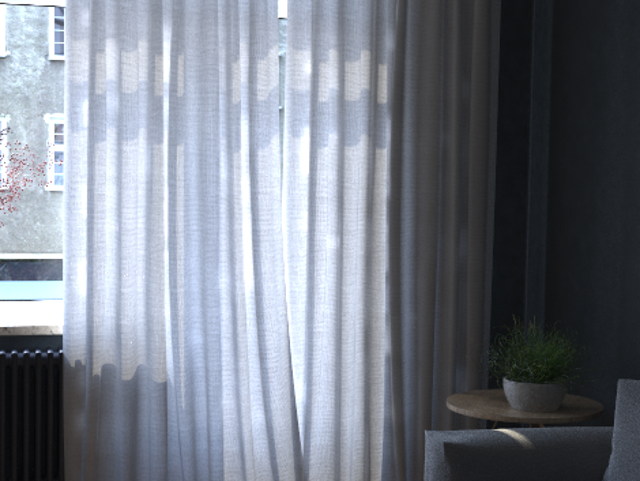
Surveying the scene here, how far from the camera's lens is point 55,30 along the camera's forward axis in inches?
201

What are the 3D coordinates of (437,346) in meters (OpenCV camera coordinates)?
(0.51, 0.46, 5.20)

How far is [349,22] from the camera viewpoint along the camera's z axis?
16.3ft

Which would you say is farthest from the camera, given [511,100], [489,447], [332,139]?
[511,100]

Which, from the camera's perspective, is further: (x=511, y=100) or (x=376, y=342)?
(x=511, y=100)

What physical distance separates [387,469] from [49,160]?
195cm

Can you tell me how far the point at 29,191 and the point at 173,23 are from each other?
0.97 m

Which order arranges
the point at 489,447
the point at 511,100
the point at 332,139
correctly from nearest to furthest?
the point at 489,447, the point at 332,139, the point at 511,100

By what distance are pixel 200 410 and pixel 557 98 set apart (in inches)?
79.2

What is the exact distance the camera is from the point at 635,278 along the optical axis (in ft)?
14.9

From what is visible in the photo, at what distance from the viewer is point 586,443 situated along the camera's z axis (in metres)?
4.11

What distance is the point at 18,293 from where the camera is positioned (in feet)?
16.8

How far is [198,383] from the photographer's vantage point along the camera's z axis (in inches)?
194

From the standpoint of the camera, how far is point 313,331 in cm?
501

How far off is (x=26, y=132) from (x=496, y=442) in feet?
7.84

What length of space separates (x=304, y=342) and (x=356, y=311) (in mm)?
258

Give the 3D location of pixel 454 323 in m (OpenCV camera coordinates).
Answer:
(0.57, 0.36, 5.16)

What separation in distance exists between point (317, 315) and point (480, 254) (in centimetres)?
76

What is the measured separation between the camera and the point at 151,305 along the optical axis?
4.84 metres

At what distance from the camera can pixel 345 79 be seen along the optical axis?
499 centimetres

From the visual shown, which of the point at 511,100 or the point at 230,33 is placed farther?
the point at 511,100

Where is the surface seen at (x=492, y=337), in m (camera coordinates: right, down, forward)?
(0.78, 0.44, 5.46)

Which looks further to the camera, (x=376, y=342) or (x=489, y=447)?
(x=376, y=342)
